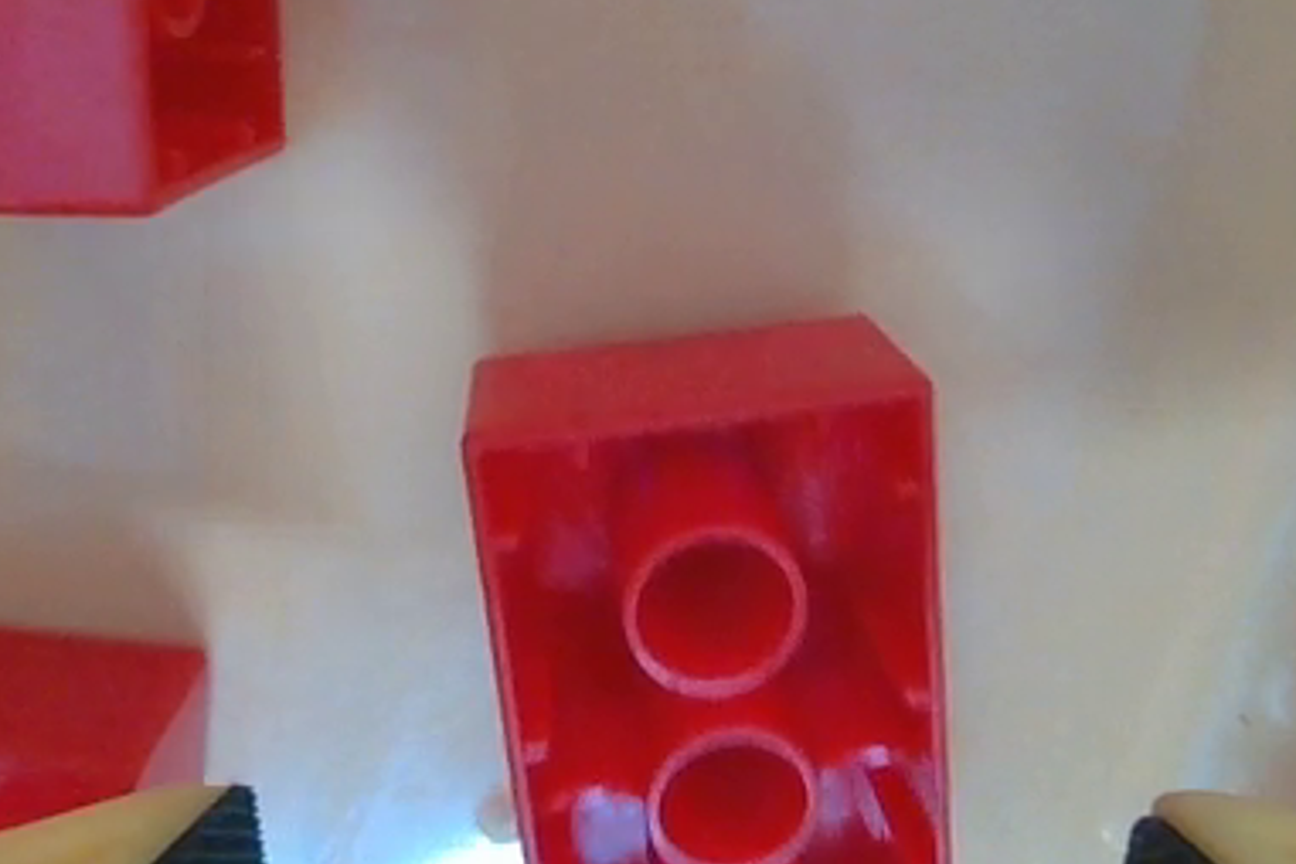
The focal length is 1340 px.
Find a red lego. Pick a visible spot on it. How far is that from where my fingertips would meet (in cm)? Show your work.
Where the fingertips would meet: pixel (694, 852), depth ~ 9.4 cm
Red lego: pixel (705, 508), depth ~ 9.2 cm
Forward = object depth - fingertip depth = 9.2 - 9.4 = -0.2 cm
Right of the fingertips ~ 0.1 cm
Down from the fingertips ~ -2.4 cm
Total distance = sqrt(forward**2 + right**2 + down**2) = sqrt((-0.2)**2 + 0.1**2 + (-2.4)**2) = 2.4 cm
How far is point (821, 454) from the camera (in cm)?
9.6
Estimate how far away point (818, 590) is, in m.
0.10
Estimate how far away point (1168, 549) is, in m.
0.12
